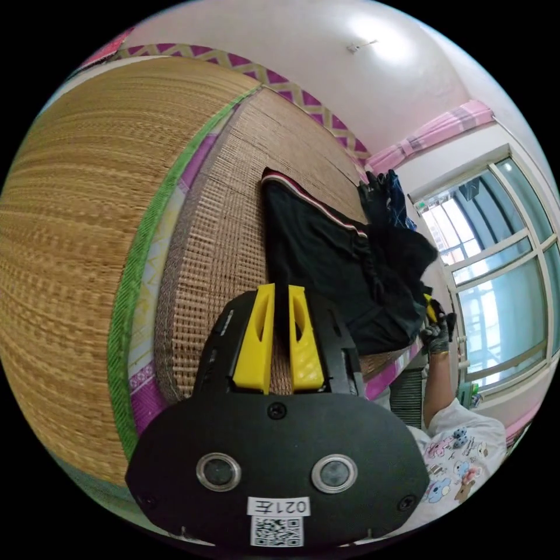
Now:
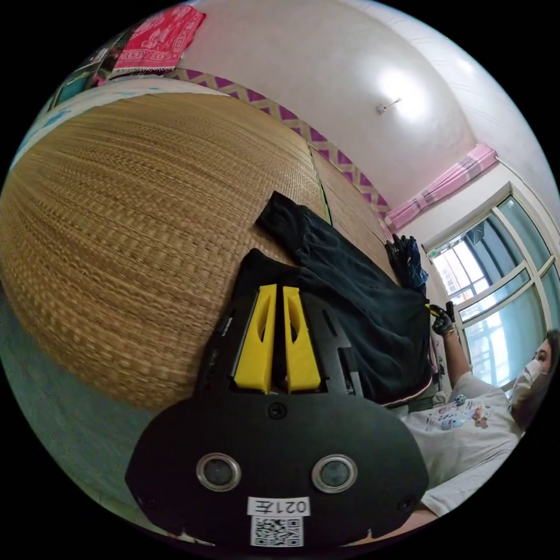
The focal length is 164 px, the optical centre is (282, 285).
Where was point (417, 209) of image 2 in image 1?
[402, 155]
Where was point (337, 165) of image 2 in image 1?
[303, 106]
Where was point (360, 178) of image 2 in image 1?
[332, 121]
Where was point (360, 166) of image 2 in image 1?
[332, 108]
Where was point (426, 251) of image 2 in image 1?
[412, 201]
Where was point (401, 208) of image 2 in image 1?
[382, 154]
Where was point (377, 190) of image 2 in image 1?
[353, 134]
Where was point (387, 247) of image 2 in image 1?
[360, 188]
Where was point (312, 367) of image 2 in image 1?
moved
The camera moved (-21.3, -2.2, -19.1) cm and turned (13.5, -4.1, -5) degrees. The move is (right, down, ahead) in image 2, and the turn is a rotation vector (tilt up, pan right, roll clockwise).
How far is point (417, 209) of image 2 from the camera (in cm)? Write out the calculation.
Same point in image 1: (402, 155)
Lens distortion: too large to triangulate
Estimated depth ≈ 149.5 cm
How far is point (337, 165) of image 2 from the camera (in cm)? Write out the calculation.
Same point in image 1: (303, 106)
Lens distortion: too large to triangulate
Estimated depth ≈ 153.4 cm
